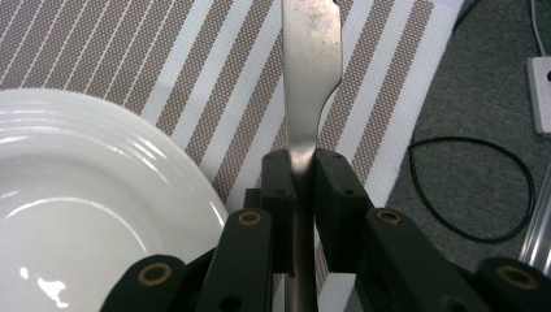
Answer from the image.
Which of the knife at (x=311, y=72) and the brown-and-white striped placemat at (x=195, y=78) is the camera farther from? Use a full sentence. As for the knife at (x=311, y=72) and the brown-and-white striped placemat at (x=195, y=78), the farther away is the brown-and-white striped placemat.
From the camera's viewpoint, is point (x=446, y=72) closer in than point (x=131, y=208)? Nope.
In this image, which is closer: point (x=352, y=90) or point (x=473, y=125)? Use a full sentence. Weighing point (x=352, y=90) against point (x=473, y=125) for camera distance, the nearer is point (x=352, y=90).
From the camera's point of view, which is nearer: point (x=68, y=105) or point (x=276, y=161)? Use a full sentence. Measured from the camera, the closer of point (x=68, y=105) and point (x=276, y=161) is point (x=276, y=161).
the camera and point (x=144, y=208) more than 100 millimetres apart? Yep.
